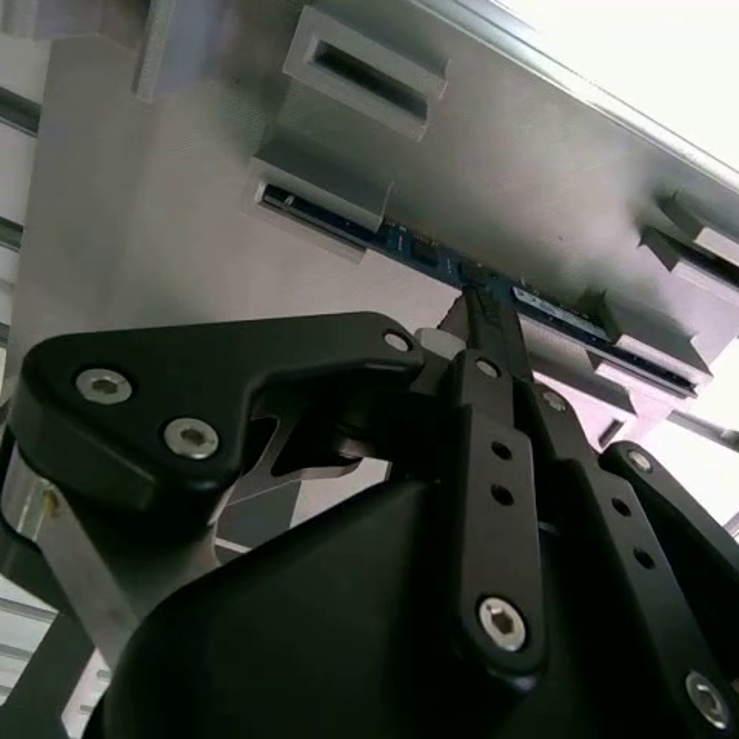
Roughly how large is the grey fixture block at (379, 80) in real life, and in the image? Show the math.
Physical size ≈ 3.6 cm
Endpoints: (292, 37), (430, 106)
Size in pixels = √((430 − 292)² + (106 − 37)²) = 154 px
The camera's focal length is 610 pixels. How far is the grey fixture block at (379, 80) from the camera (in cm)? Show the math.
Depth = focal length × physical size / size in pixels = 610 × 3.6 / 154 = 14.3 cm
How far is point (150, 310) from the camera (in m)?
0.197
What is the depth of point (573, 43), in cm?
16.0
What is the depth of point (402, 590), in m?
0.072
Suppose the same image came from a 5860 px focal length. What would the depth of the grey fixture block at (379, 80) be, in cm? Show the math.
Depth = focal length × physical size / size in pixels = 5860 × 3.6 / 154 = 137.0 cm
